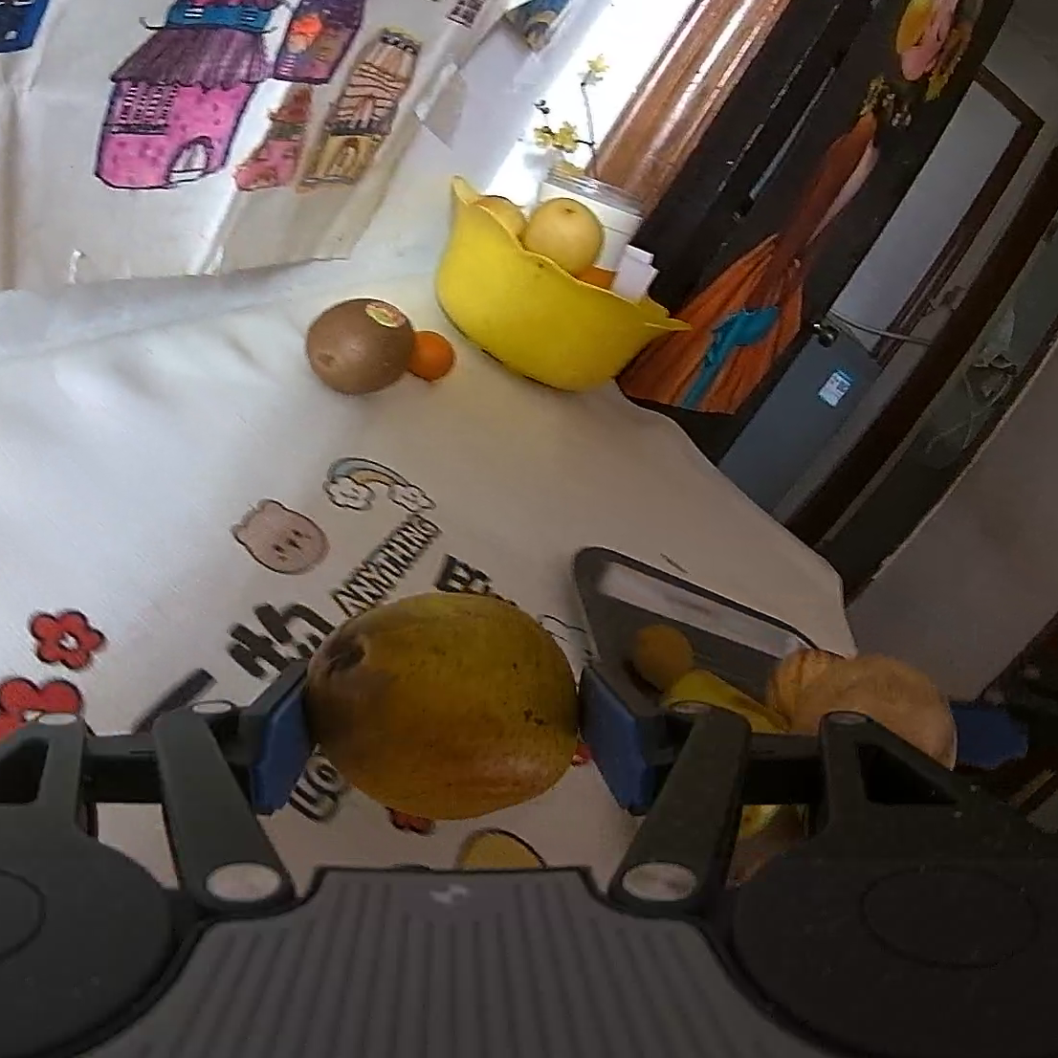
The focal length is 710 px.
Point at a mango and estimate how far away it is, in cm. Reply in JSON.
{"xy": [441, 717], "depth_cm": 12.7}
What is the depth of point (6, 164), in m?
0.177
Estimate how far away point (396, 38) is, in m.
0.323
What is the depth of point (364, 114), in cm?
35.4
